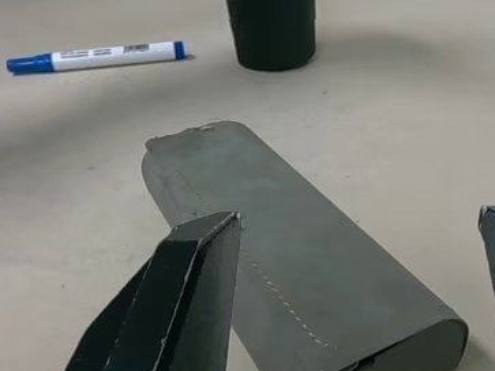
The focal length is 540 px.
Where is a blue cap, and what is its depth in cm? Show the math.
Location: (30, 64)
Endpoints: (7, 66), (52, 62)
Size in pixels = √((52 - 7)² + (66 - 62)²) = 45 px
Real size ≈ 3.5 cm
Depth = focal length × real size / size in pixels = 540 × 3.5 / 45 = 42.0 cm
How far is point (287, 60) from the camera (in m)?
0.386
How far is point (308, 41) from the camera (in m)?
0.391
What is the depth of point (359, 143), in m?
0.293
